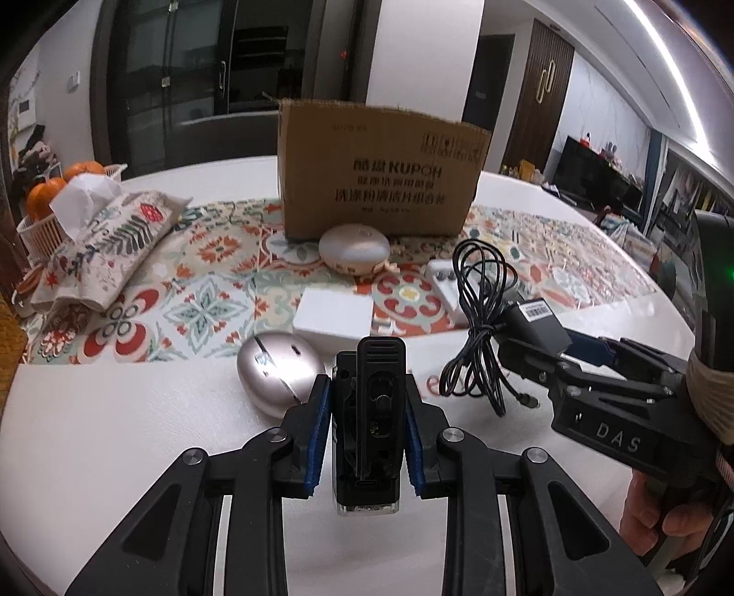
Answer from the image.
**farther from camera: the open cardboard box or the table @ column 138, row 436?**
Looks like the open cardboard box.

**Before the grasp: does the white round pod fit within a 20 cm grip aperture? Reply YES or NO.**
YES

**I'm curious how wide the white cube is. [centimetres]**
That'd be about 5.3 cm.

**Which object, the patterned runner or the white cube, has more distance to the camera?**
The patterned runner is the more distant one.

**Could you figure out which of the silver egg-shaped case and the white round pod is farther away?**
That would be the white round pod.

